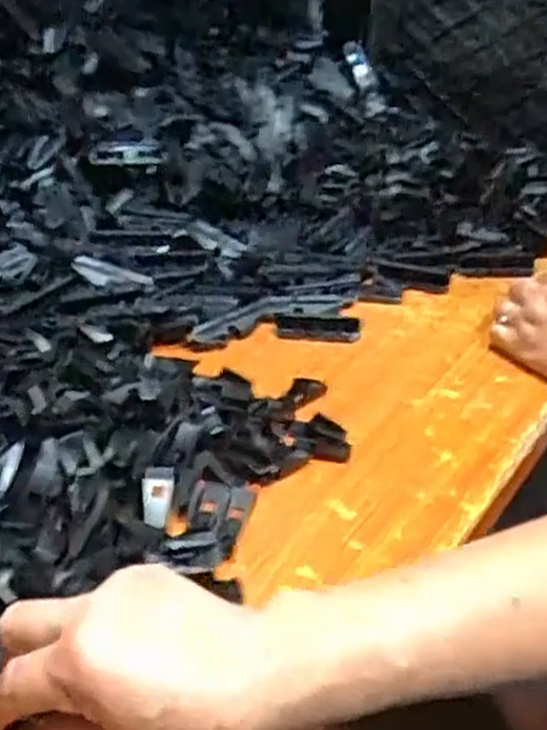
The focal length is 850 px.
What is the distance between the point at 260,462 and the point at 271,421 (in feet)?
0.147

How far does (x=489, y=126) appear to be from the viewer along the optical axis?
103.2 centimetres

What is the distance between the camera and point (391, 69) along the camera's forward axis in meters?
1.108

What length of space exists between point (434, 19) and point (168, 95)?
414mm

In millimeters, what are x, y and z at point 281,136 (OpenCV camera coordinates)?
(9, -267, 973)

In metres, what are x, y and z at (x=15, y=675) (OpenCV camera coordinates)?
(-0.109, 0.131, 0.365)

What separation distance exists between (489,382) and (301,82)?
22.08 inches

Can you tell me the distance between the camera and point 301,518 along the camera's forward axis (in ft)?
1.763

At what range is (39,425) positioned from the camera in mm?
552

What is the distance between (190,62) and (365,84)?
238mm

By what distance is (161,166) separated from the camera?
833 millimetres

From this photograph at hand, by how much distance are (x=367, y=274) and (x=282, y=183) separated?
7.21 inches

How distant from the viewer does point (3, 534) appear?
48.5 cm

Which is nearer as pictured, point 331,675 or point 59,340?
point 331,675

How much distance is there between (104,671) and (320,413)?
0.314 m

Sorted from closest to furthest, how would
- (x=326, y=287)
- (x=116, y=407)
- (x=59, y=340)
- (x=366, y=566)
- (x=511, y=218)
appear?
(x=366, y=566), (x=116, y=407), (x=59, y=340), (x=326, y=287), (x=511, y=218)

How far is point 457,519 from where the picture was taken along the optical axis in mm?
539

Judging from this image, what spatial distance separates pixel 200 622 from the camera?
0.367m

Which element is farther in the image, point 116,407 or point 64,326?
point 64,326

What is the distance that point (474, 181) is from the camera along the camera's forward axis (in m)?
0.930

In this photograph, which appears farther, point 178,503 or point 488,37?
point 488,37

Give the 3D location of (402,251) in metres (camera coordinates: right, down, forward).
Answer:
(0.127, -0.111, 0.830)

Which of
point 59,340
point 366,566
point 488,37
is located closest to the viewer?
point 366,566
